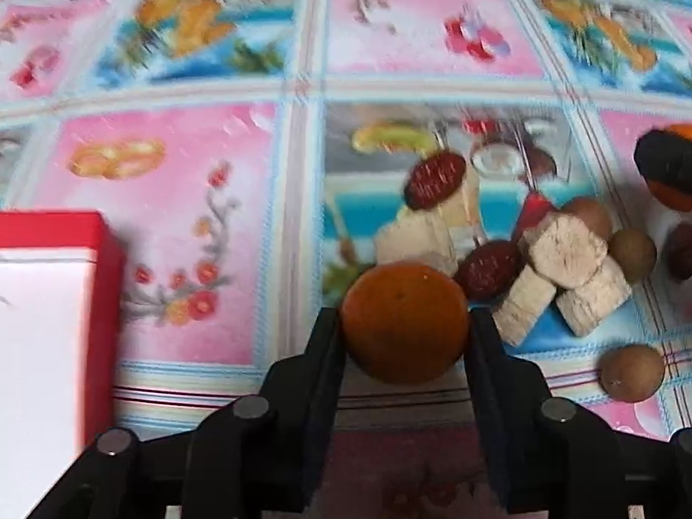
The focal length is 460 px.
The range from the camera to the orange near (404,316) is 4.2 inches.
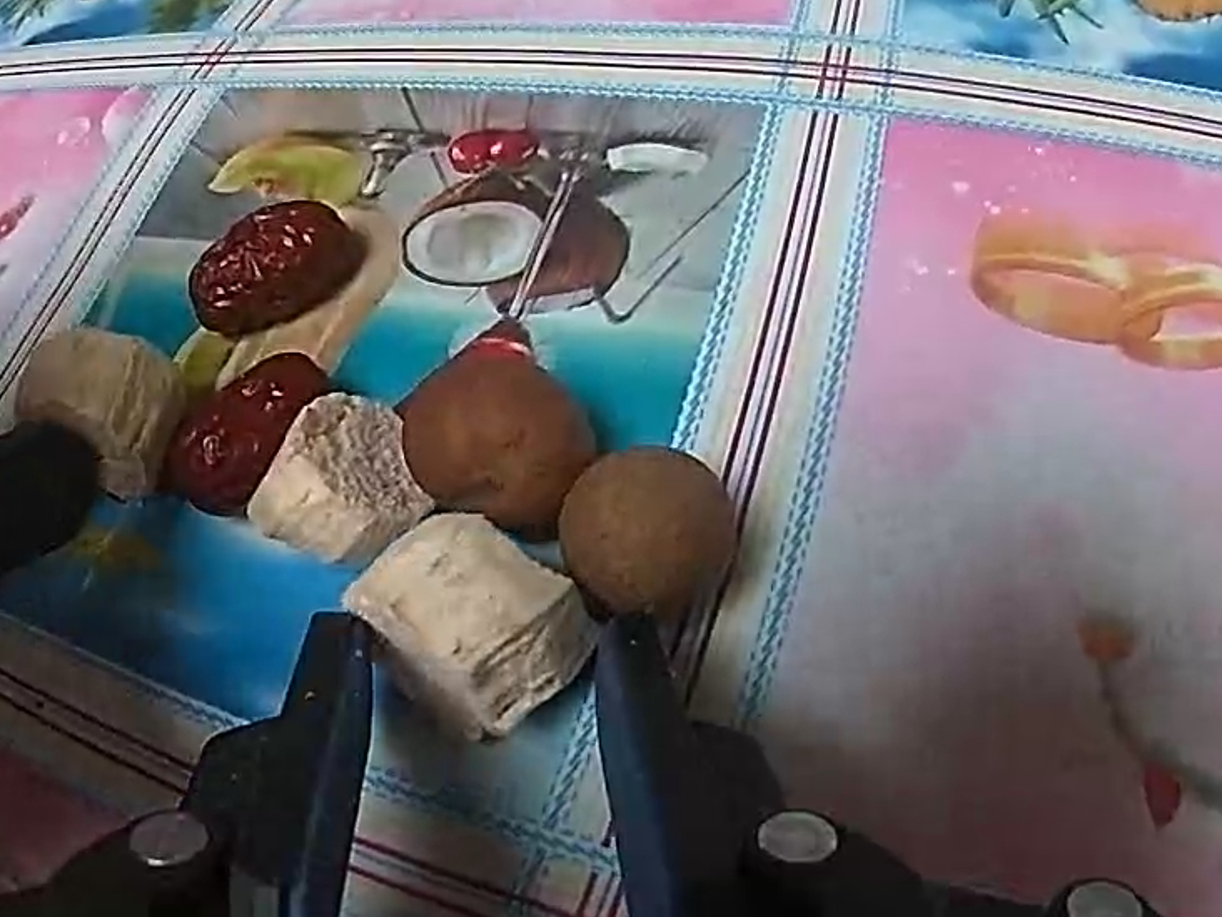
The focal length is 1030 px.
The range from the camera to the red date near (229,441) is 5.9 inches.
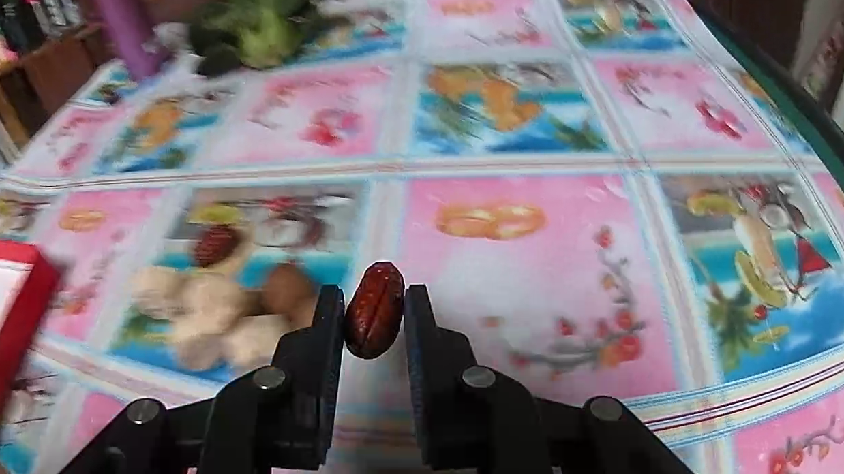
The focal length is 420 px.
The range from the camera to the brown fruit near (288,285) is 6.8 inches.
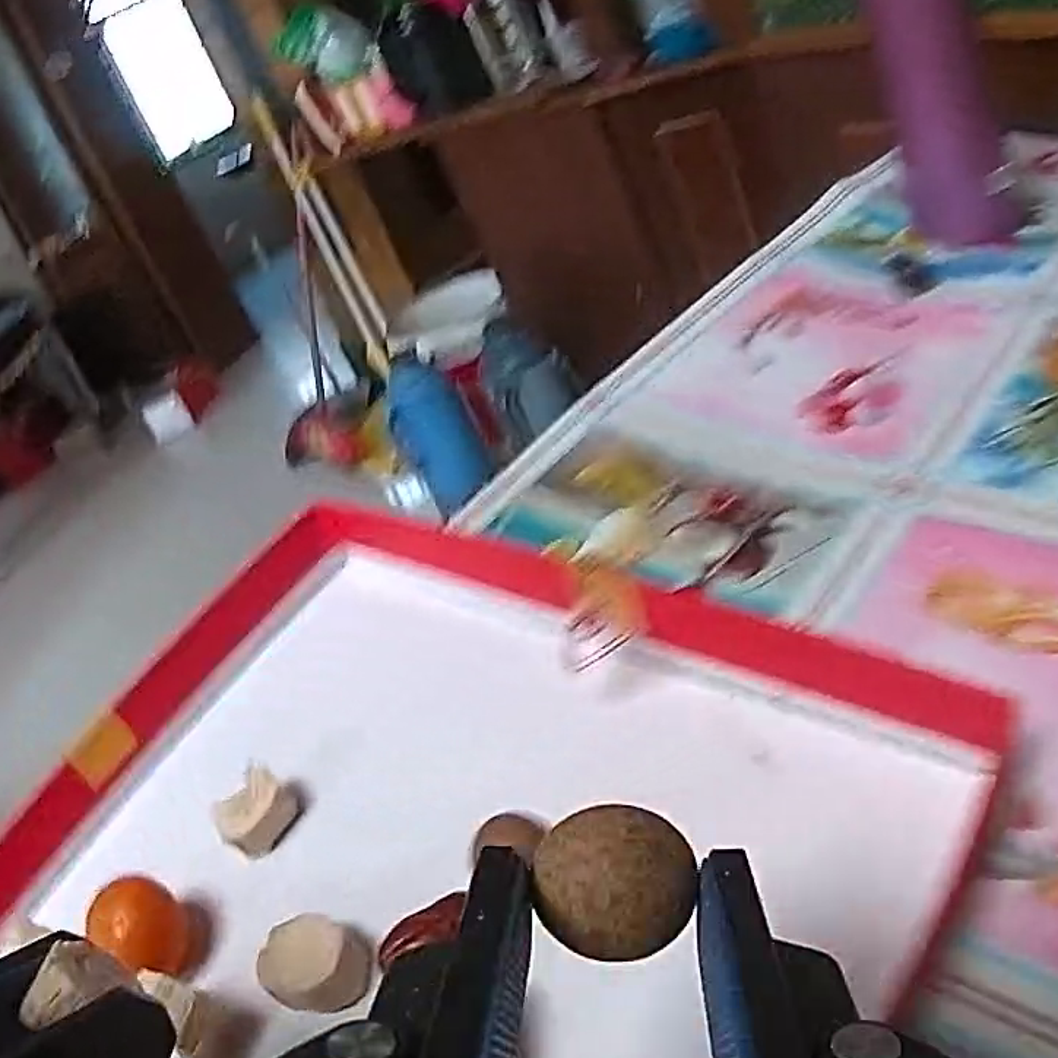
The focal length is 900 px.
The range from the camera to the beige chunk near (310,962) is 8.0 inches.
